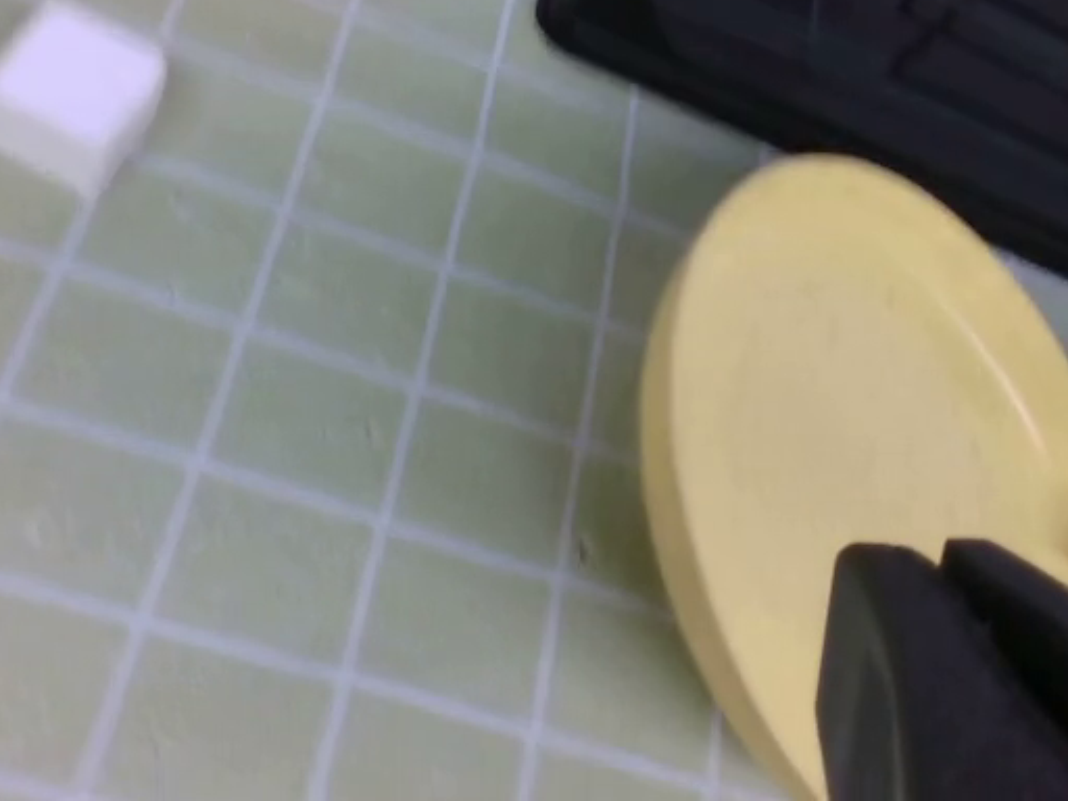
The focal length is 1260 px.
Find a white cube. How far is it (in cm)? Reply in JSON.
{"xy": [74, 92], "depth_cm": 32.1}
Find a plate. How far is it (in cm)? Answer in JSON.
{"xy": [864, 428], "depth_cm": 34.8}
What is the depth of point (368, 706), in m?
0.295
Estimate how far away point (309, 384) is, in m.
0.331
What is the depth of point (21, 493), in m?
0.294
